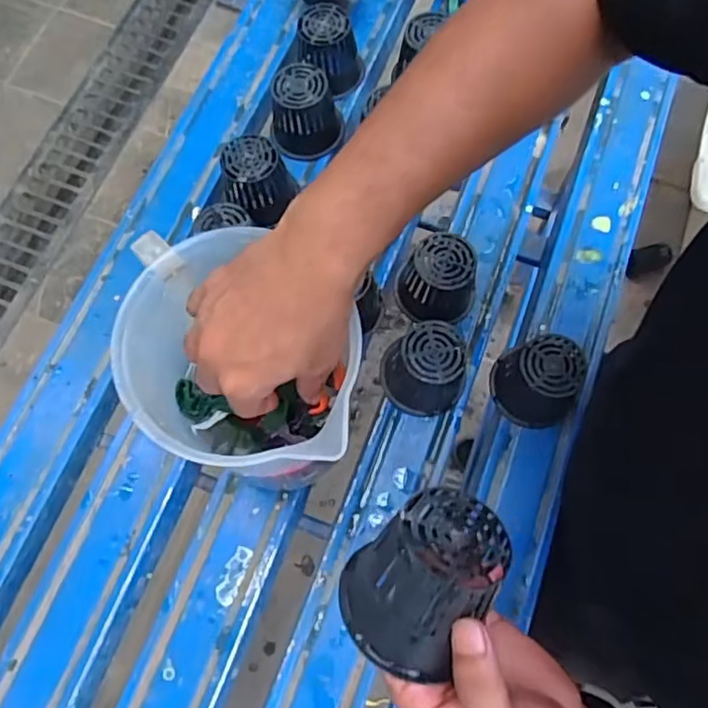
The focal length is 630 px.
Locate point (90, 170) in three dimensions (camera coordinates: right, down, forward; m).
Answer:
(-0.685, -0.477, 1.643)

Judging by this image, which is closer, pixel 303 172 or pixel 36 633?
pixel 36 633

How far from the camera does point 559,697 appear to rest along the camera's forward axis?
330 mm

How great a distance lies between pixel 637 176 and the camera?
2.165 feet

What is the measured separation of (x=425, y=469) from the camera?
1.839ft

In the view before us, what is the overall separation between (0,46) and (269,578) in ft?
5.994

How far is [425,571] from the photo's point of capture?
0.279m

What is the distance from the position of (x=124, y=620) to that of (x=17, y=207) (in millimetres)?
1396

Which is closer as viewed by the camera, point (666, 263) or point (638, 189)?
point (638, 189)

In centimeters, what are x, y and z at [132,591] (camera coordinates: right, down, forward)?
(-19.1, 20.4, 54.3)

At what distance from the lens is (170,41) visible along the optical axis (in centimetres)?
181.4

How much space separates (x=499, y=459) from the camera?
1.853 feet

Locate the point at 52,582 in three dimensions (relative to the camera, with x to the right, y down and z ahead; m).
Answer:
(-0.253, 0.192, 0.531)

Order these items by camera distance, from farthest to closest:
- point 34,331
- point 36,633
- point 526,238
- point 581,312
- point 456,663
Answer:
point 34,331, point 526,238, point 581,312, point 36,633, point 456,663

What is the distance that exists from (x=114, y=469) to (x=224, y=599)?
0.491 feet

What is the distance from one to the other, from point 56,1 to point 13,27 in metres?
0.167

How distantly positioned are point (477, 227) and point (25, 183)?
141.3 centimetres

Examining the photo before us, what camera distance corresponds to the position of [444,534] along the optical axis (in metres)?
0.297

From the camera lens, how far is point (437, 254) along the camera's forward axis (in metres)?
0.562

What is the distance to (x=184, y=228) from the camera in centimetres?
63.6

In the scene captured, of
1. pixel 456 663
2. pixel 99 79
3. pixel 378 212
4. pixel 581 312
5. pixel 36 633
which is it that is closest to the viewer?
pixel 456 663

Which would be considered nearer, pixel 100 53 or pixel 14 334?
pixel 14 334

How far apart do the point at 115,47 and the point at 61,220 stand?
0.555 metres
